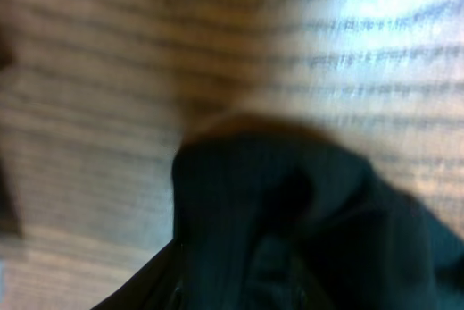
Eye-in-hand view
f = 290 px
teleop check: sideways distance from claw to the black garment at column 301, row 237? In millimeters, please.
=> Taken left-right from the claw, the black garment at column 301, row 237 is located 20 mm to the right.
